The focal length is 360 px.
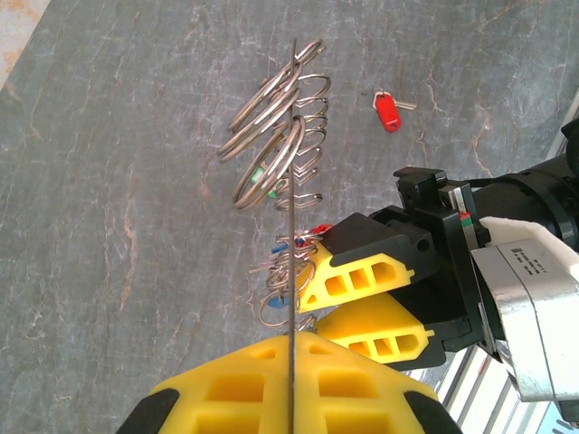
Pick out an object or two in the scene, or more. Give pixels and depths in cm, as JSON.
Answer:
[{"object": "red key", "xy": [388, 111], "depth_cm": 44.1}]

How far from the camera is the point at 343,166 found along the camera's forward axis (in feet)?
1.46

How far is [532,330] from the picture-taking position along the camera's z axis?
0.11 metres

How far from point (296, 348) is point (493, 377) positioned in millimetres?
429

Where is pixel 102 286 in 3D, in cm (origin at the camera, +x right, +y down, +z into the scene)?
(-23.8, 8.9, 46.2)

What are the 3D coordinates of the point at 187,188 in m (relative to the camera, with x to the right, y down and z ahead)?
(-0.127, -0.038, 0.464)

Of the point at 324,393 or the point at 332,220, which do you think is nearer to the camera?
the point at 324,393

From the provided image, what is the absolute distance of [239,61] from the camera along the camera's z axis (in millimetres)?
475

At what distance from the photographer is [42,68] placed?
0.51m

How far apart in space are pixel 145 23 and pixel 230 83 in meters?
0.16

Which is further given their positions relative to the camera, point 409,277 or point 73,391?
point 73,391

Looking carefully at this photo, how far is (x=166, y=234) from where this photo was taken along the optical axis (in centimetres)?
46.0

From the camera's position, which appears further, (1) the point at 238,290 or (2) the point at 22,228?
(2) the point at 22,228

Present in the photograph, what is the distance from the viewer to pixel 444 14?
0.45 m

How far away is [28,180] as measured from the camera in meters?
0.49

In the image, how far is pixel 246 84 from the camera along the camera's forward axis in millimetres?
470

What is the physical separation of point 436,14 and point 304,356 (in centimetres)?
51.3

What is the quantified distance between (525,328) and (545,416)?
0.41m
